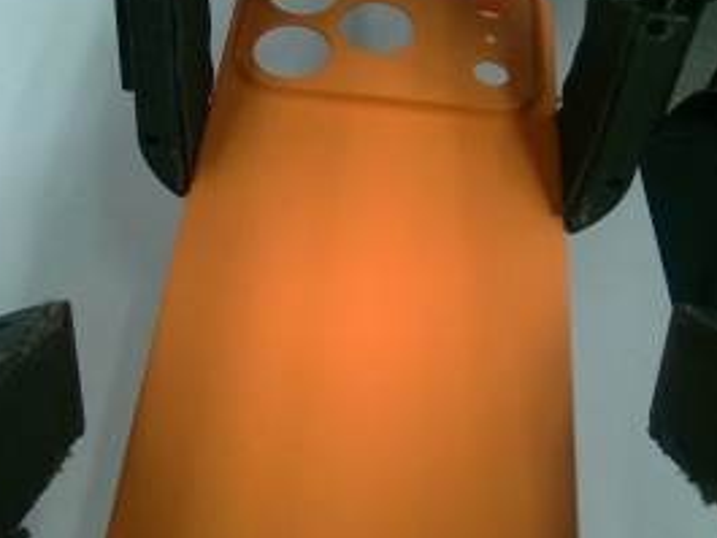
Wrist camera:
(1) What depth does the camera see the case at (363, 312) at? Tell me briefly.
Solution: From where the picture was taken, the case at (363, 312) is about 9.2 cm away.
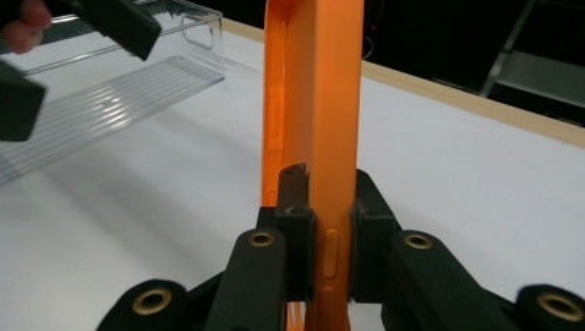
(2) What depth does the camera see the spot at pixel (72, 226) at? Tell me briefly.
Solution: From where the picture was taken, the spot at pixel (72, 226) is about 21.0 cm away.
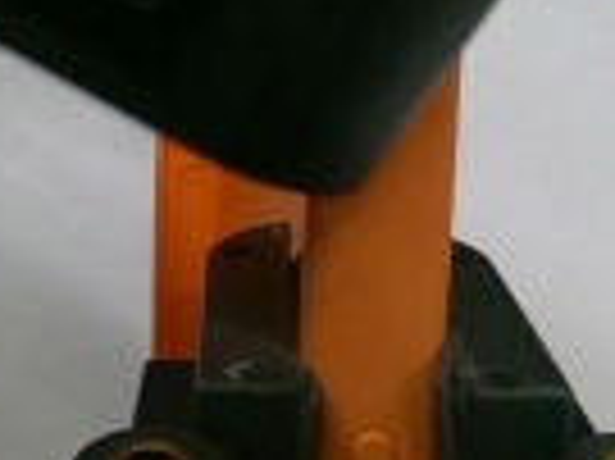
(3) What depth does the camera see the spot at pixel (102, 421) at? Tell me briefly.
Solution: From where the picture was taken, the spot at pixel (102, 421) is about 21.2 cm away.
